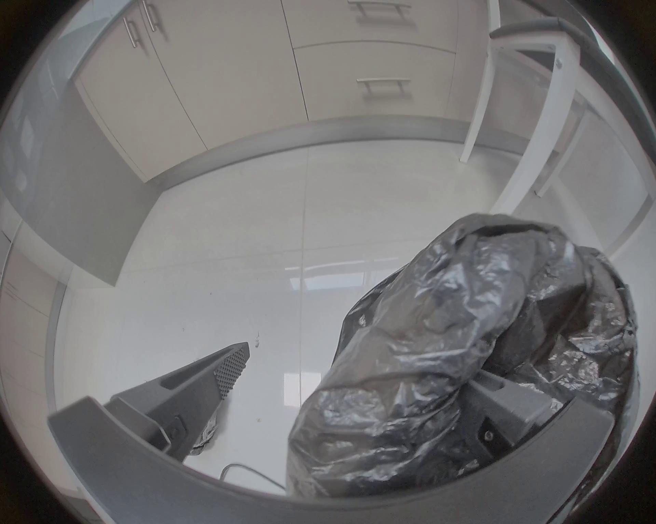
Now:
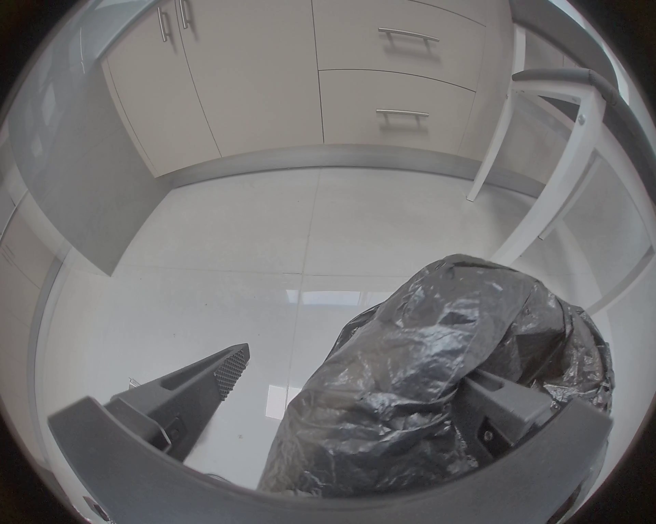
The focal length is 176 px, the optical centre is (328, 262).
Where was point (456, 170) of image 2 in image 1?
[446, 134]
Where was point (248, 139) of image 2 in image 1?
[231, 128]
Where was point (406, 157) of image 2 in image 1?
[394, 126]
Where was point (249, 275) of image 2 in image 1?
[250, 258]
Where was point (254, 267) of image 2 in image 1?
[253, 250]
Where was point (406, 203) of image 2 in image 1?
[399, 170]
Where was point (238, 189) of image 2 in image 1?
[228, 179]
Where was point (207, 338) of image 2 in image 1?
[215, 325]
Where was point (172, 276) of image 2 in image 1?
[175, 273]
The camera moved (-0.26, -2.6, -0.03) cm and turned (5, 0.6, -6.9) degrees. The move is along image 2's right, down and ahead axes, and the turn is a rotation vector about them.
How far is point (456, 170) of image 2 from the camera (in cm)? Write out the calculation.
Same point in image 1: (446, 134)
Lens distortion: too large to triangulate
Depth by eye ≈ 54.6 cm
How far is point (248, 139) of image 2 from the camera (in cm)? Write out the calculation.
Same point in image 1: (231, 128)
Lens distortion: too large to triangulate
Depth by eye ≈ 47.9 cm
